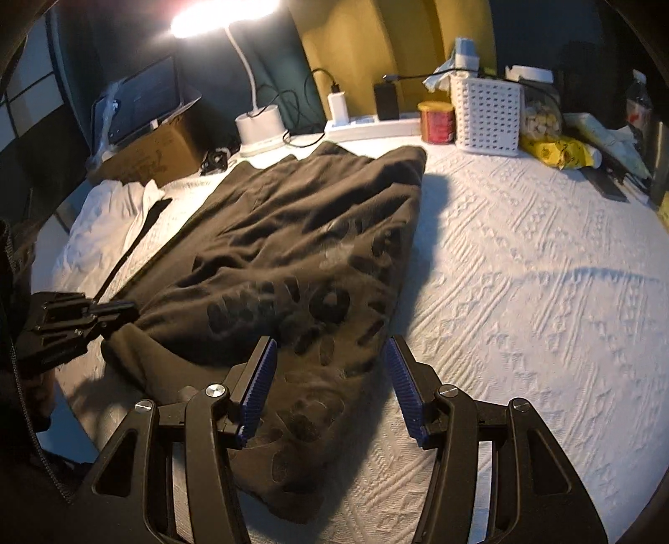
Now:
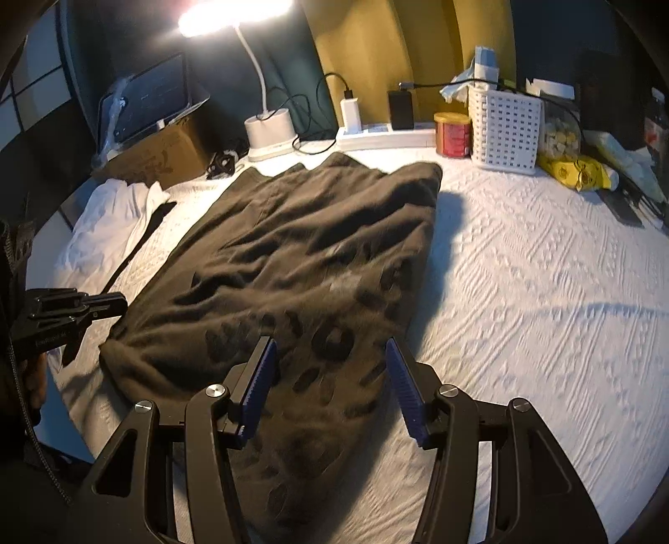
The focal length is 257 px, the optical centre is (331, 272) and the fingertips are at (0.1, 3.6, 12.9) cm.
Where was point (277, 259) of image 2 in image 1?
[274, 240]
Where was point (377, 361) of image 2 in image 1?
[373, 321]
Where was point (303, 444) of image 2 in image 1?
[305, 404]
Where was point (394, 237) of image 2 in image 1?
[383, 212]
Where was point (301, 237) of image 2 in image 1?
[296, 219]
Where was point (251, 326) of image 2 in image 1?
[251, 294]
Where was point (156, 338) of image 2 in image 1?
[158, 318]
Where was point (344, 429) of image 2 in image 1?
[345, 386]
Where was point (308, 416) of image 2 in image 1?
[309, 376]
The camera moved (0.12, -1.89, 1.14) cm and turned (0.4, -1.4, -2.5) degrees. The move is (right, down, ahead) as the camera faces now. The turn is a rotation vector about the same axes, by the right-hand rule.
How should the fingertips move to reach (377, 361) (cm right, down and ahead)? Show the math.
Same point in image 1: (373, 321)
Lens distortion: too large to triangulate
Estimated depth: about 13.5 cm
Right of the camera: about 2.6 cm
Down from the camera: about 4.9 cm
From the fingertips = (right, down, depth) - fingertips = (2.6, 4.9, 13.5) - (0.1, 3.6, 12.9) = (2.5, 1.3, 0.6) cm
Between the fingers? maybe
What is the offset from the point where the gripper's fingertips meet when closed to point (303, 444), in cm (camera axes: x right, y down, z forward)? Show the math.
Same point in image 1: (305, 404)
Lens distortion: too large to triangulate
Estimated depth: about 11.3 cm
Right of the camera: about -1.5 cm
Down from the camera: about 9.0 cm
From the fingertips = (right, down, depth) - fingertips = (-1.5, 9.0, 11.3) - (0.1, 3.6, 12.9) = (-1.6, 5.4, -1.6) cm
Between the fingers? no
